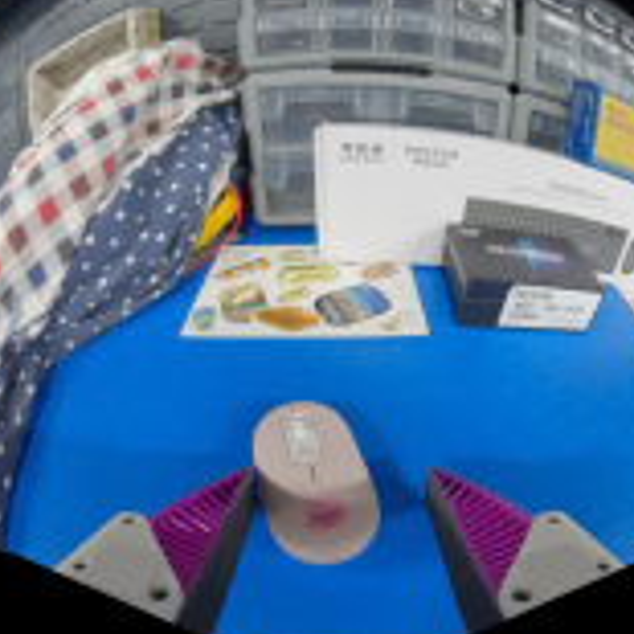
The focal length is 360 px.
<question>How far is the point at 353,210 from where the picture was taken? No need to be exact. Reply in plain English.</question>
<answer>33 centimeters or so.</answer>
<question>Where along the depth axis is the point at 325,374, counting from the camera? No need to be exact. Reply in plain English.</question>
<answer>Its depth is about 26 centimeters.</answer>
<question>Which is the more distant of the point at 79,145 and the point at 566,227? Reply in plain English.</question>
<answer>The point at 566,227 is deeper.</answer>
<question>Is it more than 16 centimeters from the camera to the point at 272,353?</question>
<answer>Yes</answer>
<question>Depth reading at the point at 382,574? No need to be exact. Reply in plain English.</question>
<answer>It's about 15 centimeters away.</answer>
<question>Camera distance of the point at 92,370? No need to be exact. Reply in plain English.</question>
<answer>Around 27 centimeters.</answer>
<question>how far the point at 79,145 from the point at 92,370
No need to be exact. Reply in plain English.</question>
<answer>I get 20 centimeters.</answer>
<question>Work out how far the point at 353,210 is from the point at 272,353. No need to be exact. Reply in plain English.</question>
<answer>It's about 16 centimeters.</answer>
